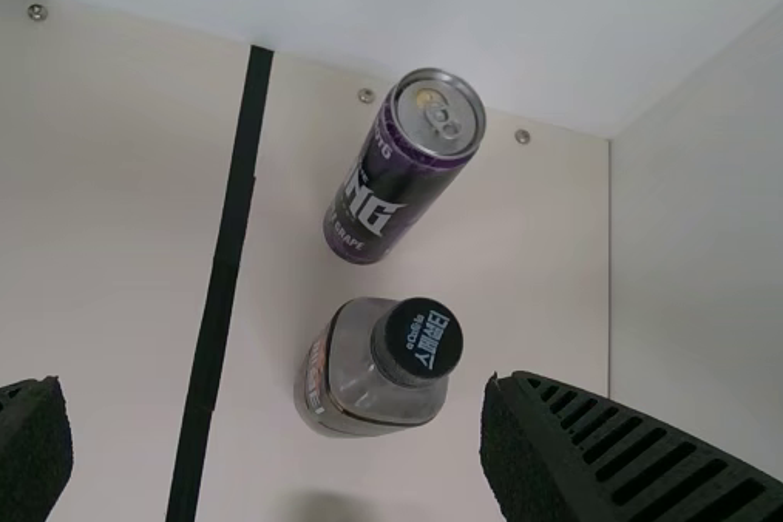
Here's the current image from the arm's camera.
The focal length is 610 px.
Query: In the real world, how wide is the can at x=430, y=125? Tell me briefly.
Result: Best guess: 2.0 in.
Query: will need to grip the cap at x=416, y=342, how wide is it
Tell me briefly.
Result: About 1.6 in, judging by the image.
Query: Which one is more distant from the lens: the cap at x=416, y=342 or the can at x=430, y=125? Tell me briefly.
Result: The can.
